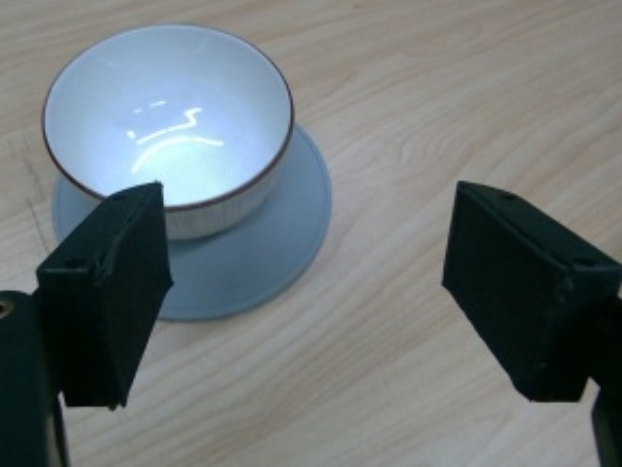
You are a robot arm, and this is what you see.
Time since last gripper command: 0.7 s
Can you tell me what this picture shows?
A white bowl with a brown rim sits on a flat round grey disc on a wooden-looking surface, with two black gripper fingers in the foreground.
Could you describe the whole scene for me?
A light surface with a wood grain fills the view, and on its left side an empty white bowl with a thin brown rim rests on a flat grey-blue disc. Two black gripper fingers reach in from the left and right edges, open and not holding anything. The right side of the surface is otherwise clear.
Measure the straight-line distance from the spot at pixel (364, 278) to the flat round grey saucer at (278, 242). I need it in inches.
2.0
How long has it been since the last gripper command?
It has been 0.7 s since the last gripper command.
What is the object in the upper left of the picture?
A white bowl
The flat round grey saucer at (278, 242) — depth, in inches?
10.2
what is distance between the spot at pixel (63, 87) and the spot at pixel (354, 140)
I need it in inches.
6.8
